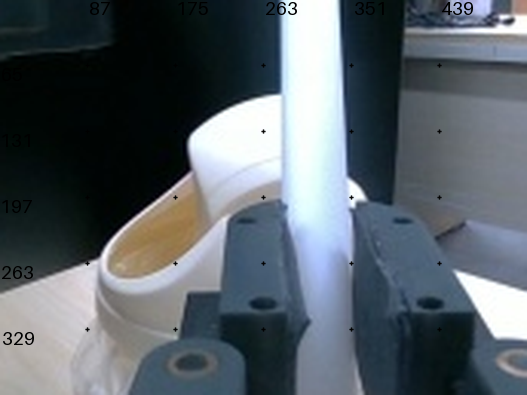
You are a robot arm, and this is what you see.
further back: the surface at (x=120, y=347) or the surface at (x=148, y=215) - the surface at (x=148, y=215)
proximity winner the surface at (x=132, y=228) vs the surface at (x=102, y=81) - the surface at (x=132, y=228)
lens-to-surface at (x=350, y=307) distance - 12 cm
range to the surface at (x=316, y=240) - 12 cm
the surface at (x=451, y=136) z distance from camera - 176 cm
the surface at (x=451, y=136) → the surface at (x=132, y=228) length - 154 cm
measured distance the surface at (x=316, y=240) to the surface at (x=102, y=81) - 122 cm
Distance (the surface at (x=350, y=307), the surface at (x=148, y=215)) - 23 cm
